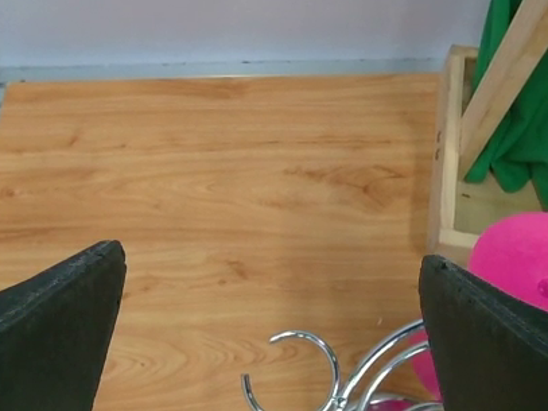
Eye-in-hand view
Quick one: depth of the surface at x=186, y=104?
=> 24.1 inches
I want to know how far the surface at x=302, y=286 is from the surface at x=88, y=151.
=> 11.1 inches
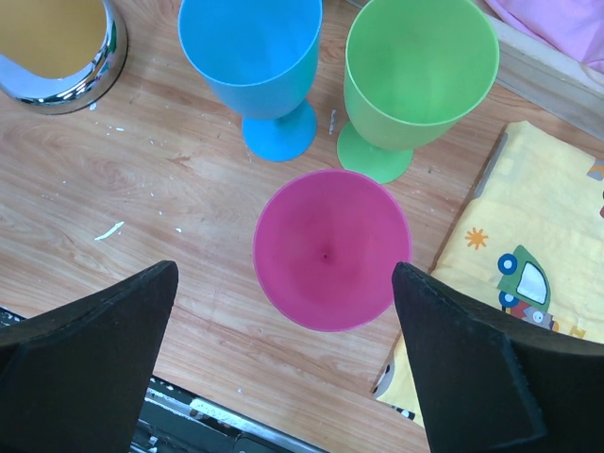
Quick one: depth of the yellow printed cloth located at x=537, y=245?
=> 13.0 inches
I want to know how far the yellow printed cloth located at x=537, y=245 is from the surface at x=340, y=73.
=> 9.9 inches
